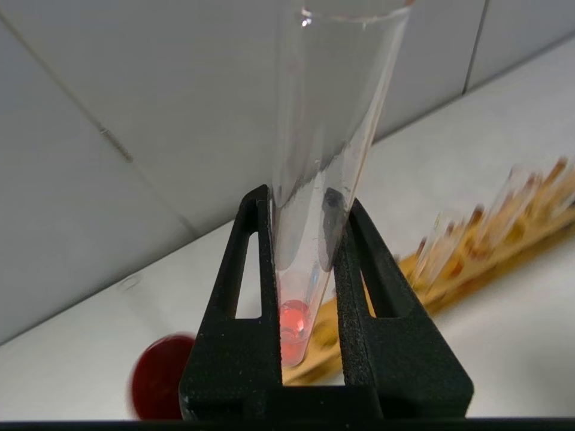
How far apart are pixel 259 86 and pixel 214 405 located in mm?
342

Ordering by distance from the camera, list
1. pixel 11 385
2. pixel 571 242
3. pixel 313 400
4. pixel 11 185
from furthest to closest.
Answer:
pixel 11 385, pixel 571 242, pixel 11 185, pixel 313 400

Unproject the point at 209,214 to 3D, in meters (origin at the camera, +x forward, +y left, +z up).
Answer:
(0.476, 0.097, 0.002)

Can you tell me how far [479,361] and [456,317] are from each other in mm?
43

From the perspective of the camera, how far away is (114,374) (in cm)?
43.0

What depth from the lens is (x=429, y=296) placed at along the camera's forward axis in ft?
1.05

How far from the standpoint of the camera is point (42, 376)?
44.7 cm

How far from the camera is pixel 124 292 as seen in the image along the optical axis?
478 millimetres

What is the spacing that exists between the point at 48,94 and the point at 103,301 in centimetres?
28.4

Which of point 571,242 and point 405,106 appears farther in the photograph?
point 405,106

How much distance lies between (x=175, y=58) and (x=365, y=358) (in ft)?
1.00

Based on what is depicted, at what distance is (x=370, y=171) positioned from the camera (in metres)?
0.49

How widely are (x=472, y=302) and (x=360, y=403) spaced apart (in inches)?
14.90

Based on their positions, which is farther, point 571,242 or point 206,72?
point 571,242

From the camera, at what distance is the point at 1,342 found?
1.570ft

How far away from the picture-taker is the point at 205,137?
386 mm

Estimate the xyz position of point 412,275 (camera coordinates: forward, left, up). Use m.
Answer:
(0.327, -0.104, -0.050)

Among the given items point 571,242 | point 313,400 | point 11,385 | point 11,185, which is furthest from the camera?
point 11,385

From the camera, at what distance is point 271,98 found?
389 millimetres

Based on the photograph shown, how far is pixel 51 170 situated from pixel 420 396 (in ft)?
1.19

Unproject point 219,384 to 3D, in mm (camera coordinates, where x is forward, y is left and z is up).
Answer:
(69, 12, -30)

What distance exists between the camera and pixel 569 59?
1.660ft

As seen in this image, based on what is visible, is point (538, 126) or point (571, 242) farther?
point (538, 126)
